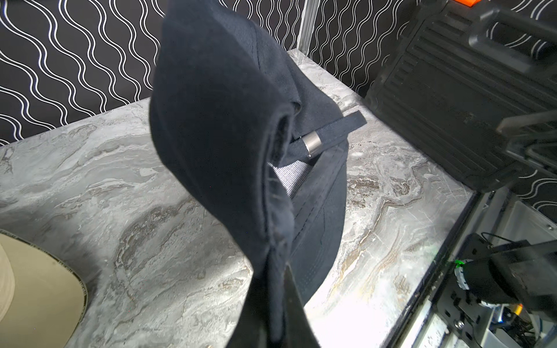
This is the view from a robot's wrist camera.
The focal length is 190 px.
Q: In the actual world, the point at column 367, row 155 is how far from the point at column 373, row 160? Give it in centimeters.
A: 1.8
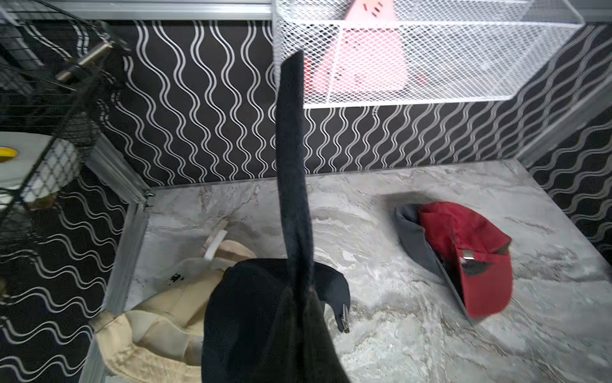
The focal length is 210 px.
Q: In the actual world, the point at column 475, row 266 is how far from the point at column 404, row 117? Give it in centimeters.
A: 35.1
